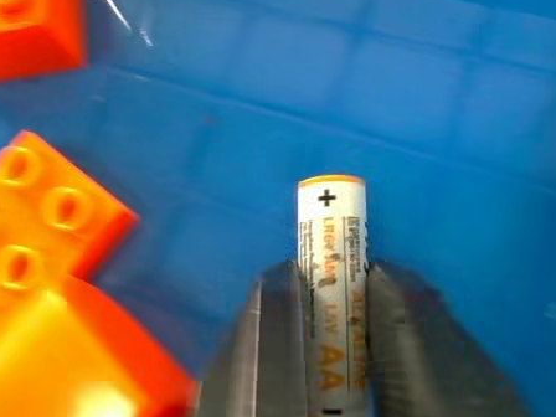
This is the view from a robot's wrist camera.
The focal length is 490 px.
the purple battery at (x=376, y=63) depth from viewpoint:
not visible
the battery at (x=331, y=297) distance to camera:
0.092 m
